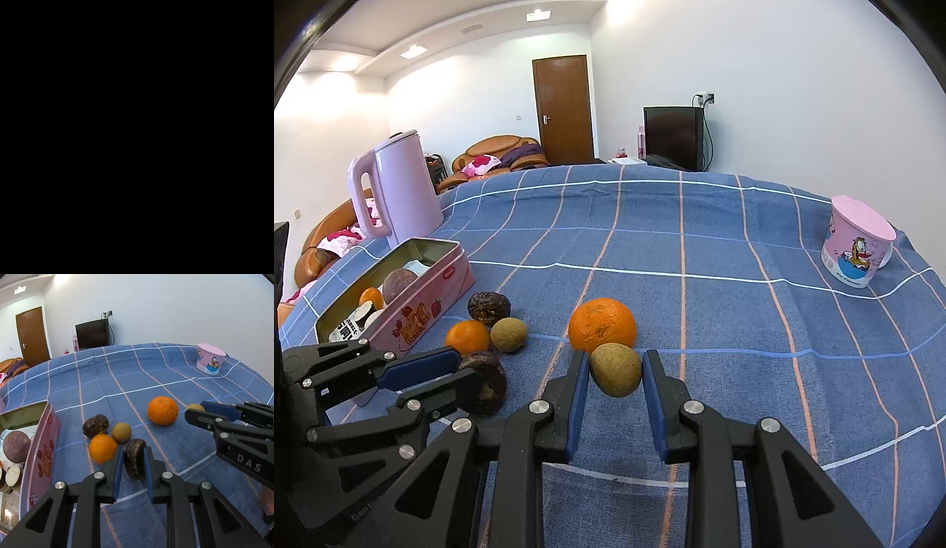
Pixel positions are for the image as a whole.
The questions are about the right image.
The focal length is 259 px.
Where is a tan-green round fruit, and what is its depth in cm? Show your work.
Position in the image: (615, 369)
Edge pixels: (615, 342), (615, 397)
Span in pixels = 397 − 342 = 55 px
True span ≈ 2.6 cm
Distance = focal length × true span / span in pixels = 259 × 2.6 / 55 = 12.2 cm
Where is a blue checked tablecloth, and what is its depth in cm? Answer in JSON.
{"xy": [715, 236], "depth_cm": 30.8}
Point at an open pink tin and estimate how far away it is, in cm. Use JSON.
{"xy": [442, 291], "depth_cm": 21.8}
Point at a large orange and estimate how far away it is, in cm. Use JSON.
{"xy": [603, 323], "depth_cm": 15.8}
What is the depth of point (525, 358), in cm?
17.9
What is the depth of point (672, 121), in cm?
144.7
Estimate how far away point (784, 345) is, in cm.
16.3
